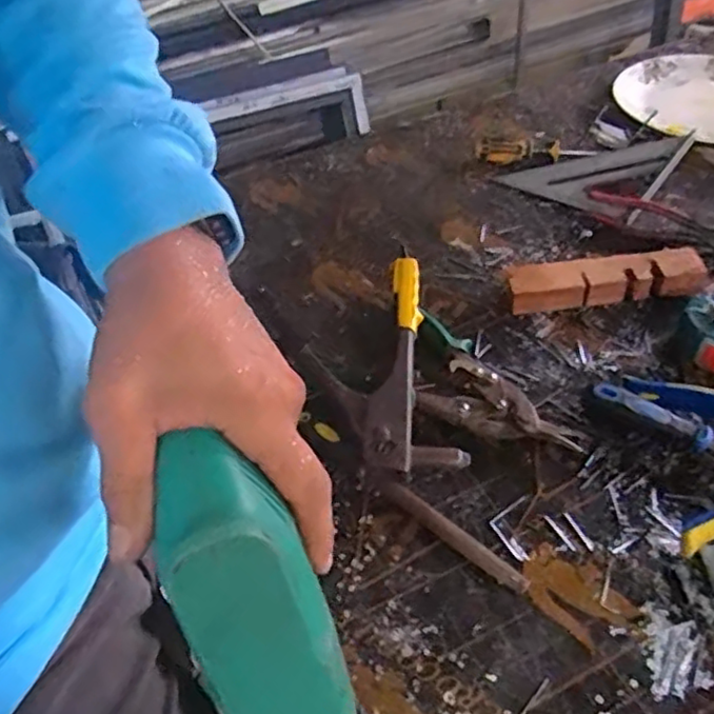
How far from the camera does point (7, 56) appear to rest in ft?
1.07

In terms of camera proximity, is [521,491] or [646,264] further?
[646,264]

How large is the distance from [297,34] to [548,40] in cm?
68.7

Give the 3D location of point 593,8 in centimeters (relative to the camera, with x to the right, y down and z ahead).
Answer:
(62.9, -92.7, 181.6)

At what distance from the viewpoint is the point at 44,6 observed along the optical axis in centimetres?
33.2

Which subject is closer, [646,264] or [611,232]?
[646,264]

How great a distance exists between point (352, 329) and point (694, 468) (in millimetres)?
343

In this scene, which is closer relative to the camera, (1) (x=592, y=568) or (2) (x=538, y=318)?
(1) (x=592, y=568)

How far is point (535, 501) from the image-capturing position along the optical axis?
0.55 metres

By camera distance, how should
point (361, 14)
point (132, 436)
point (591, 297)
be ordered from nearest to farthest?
point (132, 436)
point (591, 297)
point (361, 14)

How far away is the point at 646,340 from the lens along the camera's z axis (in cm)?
66.2

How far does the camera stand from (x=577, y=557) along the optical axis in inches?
20.10

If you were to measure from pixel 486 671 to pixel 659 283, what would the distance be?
425 millimetres

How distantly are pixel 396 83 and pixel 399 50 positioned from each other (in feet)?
0.31

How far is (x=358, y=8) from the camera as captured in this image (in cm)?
166.6

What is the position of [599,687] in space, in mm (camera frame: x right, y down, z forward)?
(160, 218, 450)

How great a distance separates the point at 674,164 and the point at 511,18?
115.1cm

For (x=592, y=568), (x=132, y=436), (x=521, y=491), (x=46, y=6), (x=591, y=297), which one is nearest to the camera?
(x=132, y=436)

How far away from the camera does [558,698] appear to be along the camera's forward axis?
0.45 meters

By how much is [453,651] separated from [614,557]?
0.465 feet

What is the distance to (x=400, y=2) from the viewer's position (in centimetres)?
168.5

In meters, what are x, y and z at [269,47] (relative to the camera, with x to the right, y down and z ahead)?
(-0.210, -0.736, 1.625)

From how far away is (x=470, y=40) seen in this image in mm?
1789
